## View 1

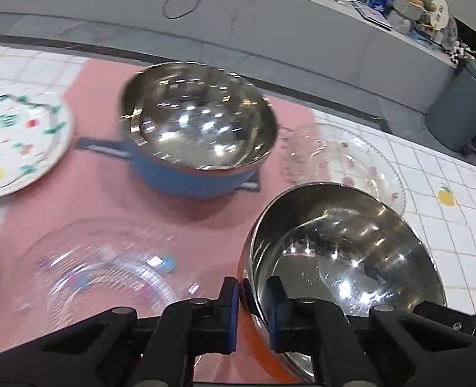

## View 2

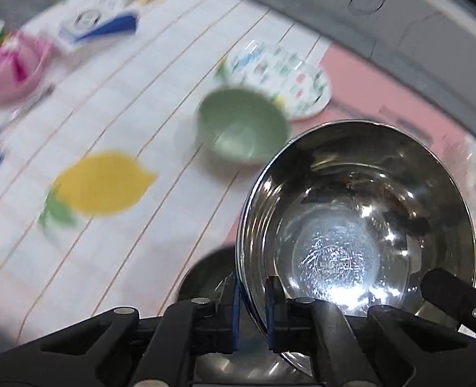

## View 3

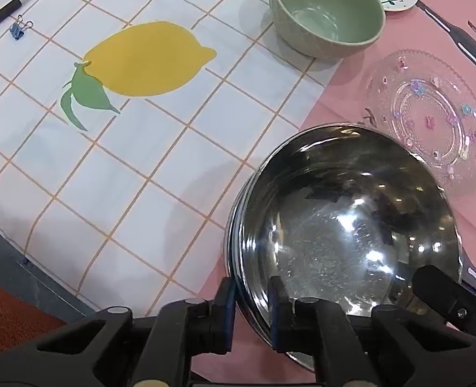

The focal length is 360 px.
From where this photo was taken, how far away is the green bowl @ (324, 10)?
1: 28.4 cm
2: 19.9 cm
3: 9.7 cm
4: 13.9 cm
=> 1
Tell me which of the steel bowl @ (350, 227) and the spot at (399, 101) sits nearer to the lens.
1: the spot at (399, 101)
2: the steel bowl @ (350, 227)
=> 2
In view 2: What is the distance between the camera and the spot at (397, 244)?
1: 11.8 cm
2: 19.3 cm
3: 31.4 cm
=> 2
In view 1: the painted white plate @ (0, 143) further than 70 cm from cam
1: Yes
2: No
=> 2
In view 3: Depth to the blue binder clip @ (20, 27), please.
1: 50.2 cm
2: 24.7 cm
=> 2
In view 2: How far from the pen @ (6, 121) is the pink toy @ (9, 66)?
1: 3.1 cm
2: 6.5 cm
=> 2
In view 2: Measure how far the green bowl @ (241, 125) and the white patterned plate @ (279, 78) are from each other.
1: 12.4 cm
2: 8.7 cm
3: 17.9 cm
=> 1
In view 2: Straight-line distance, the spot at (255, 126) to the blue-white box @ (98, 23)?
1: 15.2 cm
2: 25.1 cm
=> 2
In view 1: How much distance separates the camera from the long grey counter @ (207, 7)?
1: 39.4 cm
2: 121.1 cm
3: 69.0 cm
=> 2
